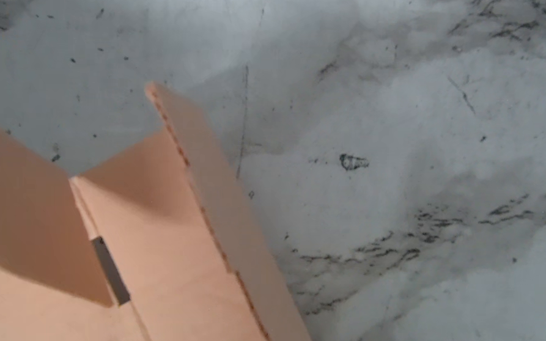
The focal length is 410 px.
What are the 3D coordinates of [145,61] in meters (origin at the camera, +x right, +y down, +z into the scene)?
(-0.041, -0.033, 0.144)

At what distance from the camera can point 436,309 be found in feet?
0.38

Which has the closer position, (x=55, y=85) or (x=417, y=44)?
(x=417, y=44)

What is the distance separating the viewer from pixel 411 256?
0.392 ft

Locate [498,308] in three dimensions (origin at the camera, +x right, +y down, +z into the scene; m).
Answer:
(0.067, 0.038, 0.113)

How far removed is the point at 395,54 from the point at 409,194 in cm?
4.0

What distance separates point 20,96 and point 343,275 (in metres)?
0.12

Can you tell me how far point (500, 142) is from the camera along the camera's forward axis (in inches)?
4.56

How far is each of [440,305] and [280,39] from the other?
9.2 centimetres

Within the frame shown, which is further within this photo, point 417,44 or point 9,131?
point 9,131

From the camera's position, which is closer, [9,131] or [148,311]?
[148,311]

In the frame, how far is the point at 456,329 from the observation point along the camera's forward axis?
0.377 feet

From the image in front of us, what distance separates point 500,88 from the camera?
0.383 feet

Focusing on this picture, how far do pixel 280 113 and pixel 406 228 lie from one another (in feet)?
0.17

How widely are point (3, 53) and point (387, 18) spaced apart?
0.431ft

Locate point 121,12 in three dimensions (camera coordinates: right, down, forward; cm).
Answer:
(-4.9, -4.9, 14.8)

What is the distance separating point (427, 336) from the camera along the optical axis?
117 mm

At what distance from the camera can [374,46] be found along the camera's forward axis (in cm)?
12.7

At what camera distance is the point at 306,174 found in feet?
0.42

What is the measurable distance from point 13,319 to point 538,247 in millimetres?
157

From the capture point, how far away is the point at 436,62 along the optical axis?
12.2cm
